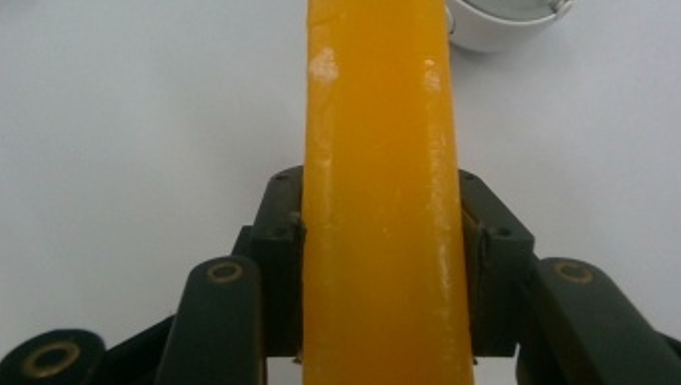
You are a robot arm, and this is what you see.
depth at the spot at pixel (192, 162): 220 mm
the spot at pixel (114, 62) depth: 233 mm
the spot at pixel (484, 90) distance to camera: 229 mm
deeper object, the spot at pixel (378, 298) vs the spot at pixel (40, 192): the spot at pixel (40, 192)
the spot at pixel (88, 200) distance to camera: 215 mm
